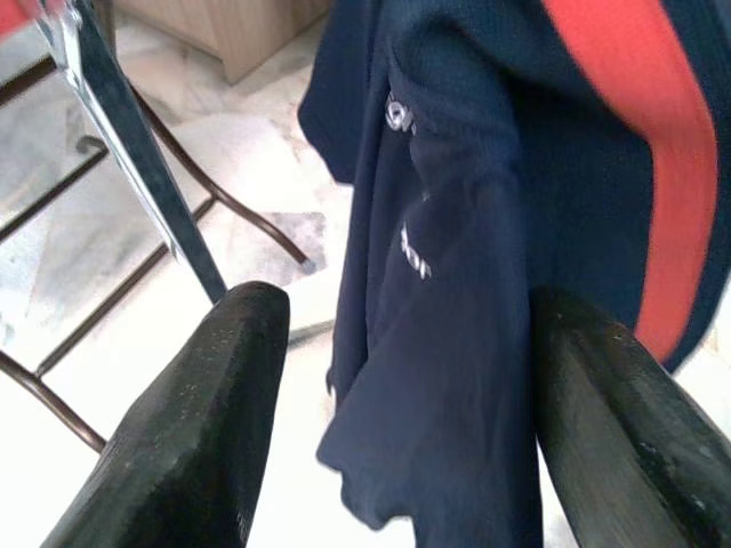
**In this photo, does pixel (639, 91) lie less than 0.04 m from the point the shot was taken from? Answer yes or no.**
no

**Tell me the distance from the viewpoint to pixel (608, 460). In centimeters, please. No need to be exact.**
6 cm

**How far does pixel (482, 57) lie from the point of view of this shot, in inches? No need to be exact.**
3 in

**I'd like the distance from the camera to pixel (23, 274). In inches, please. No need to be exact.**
34 in

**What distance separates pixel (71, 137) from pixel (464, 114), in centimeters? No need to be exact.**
117 cm

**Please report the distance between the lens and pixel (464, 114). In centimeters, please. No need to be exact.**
9 cm

